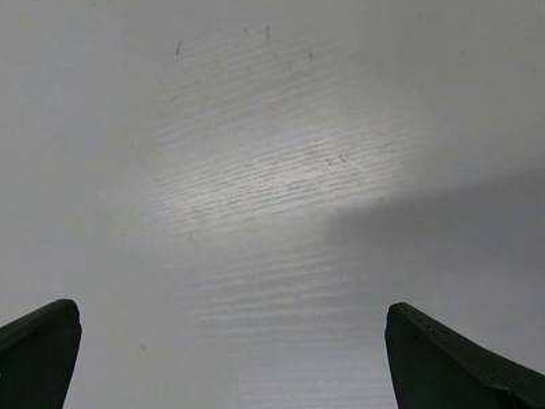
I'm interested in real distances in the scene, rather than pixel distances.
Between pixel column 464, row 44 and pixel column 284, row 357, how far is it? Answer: 160 mm.
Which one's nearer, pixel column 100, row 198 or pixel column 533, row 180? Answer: Pixel column 533, row 180.
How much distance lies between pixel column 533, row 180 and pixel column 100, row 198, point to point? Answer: 211 mm.
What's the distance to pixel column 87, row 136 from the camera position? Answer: 291 mm.
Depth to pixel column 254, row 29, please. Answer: 247 mm.
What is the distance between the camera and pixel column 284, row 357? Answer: 262 mm.
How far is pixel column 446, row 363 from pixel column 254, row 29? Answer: 186 mm.
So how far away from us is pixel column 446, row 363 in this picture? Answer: 102 mm.
